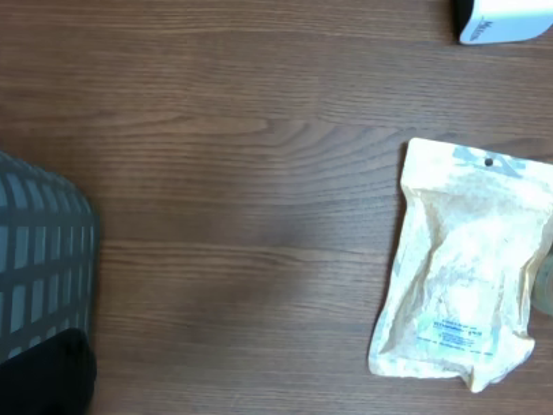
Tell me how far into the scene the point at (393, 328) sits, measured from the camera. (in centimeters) About 41.4 cm.
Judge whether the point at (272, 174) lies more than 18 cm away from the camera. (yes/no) yes
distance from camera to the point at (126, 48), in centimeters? About 43.9 cm from the camera.
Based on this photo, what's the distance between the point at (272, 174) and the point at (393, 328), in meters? Around 0.188 m.
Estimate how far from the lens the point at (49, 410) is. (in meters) The point at (49, 410) sits about 0.083 m away.
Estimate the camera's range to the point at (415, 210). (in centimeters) Estimated at 41.0 cm.
